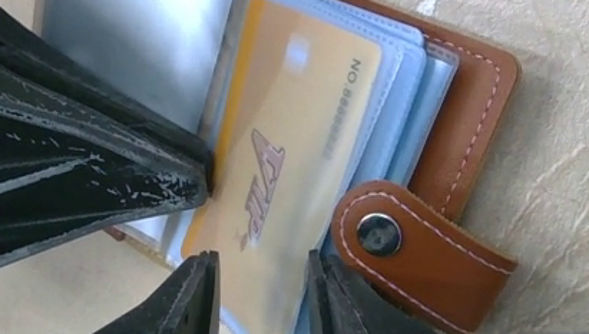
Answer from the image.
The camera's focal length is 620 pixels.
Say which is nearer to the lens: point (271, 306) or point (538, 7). Point (538, 7)
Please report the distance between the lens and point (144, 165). 16.9 cm
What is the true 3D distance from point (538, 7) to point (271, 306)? 9.8 cm
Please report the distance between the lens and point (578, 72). 13.7 cm
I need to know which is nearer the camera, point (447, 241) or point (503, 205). Point (447, 241)
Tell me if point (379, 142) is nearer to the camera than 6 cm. Nope
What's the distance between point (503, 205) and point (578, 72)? 3.5 cm
